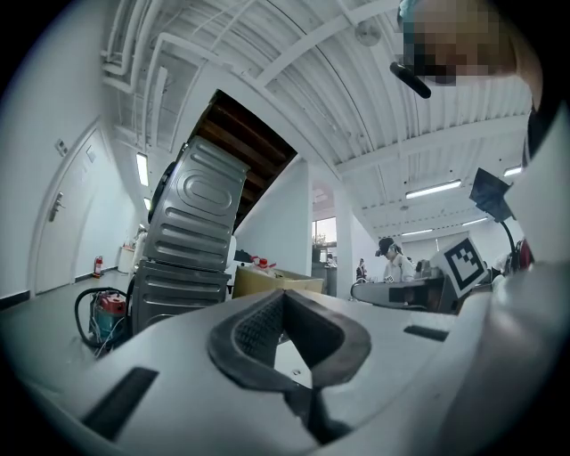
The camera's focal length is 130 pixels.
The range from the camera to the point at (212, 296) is 67.7 cm.
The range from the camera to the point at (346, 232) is 204.3 cm.
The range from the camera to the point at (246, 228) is 235.4 cm.
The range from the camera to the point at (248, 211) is 217.1 cm.
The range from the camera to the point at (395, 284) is 13.9 cm.
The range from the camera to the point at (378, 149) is 165.5 cm.
